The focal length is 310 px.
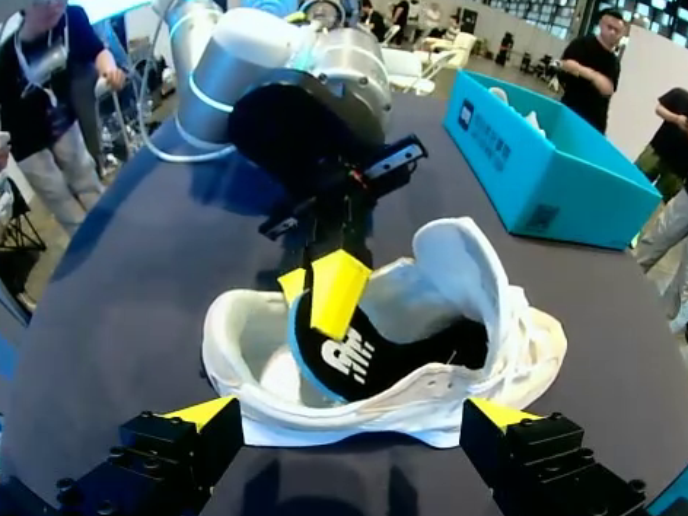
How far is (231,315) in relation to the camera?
0.145 meters

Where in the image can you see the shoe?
(464, 261)

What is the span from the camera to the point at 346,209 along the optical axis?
0.174 meters

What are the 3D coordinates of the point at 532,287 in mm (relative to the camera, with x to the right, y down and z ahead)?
(227, 31, 319)

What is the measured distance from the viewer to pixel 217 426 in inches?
3.14

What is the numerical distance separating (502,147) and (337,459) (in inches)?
17.41

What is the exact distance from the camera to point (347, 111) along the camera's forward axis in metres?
0.189

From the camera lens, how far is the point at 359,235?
166 millimetres

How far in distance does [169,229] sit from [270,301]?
24.9cm

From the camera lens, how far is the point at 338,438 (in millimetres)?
192

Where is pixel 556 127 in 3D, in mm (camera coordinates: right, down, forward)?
(512, -338, 574)

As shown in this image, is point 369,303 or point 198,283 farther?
point 198,283

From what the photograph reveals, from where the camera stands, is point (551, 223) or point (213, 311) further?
point (551, 223)

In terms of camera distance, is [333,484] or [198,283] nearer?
[333,484]

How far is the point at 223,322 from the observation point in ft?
0.453

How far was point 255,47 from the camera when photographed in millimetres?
225

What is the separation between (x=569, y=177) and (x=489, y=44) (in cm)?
731.0

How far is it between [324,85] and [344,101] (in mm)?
23
